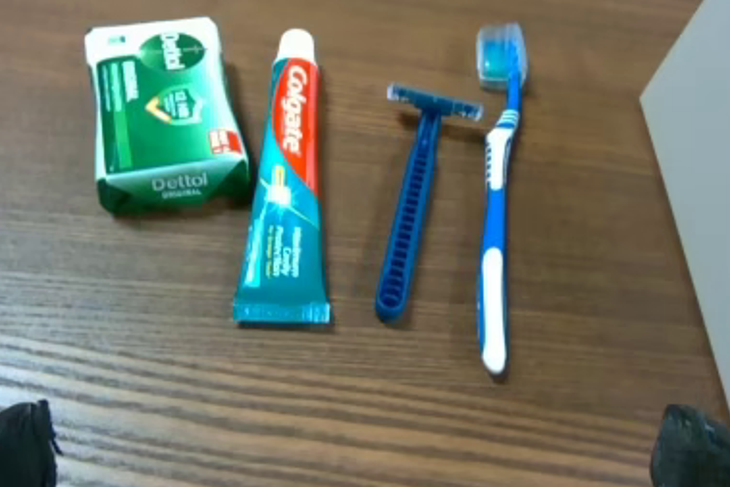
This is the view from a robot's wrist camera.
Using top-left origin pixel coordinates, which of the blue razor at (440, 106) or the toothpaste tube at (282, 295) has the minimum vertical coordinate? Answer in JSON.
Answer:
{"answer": "the blue razor"}
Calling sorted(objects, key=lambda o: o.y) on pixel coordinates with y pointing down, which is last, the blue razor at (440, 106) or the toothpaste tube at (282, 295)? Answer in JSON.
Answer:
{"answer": "the toothpaste tube"}
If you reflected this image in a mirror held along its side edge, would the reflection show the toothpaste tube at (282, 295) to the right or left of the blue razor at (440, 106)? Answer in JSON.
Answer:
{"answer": "right"}
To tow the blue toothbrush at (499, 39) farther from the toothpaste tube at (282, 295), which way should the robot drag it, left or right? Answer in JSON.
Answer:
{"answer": "right"}
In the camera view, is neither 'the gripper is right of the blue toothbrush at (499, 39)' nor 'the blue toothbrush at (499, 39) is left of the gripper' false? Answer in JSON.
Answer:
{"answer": "no"}
